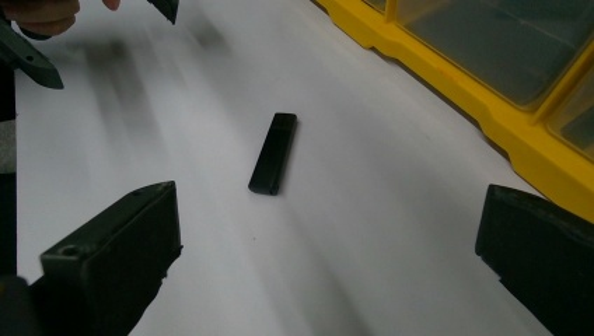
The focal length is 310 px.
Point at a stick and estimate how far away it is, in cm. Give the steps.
Location: (273, 153)
Edge pixels: (263, 149), (288, 158)
Size in the image = sqrt((288 - 263)^2 + (158 - 149)^2) = 27 px
True size ≈ 1.8 cm
Depth = focal length * true size / size in the image = 310 * 1.8 / 27 = 20.7 cm
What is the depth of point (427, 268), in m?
0.15
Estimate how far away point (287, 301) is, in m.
0.15
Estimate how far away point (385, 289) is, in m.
0.15
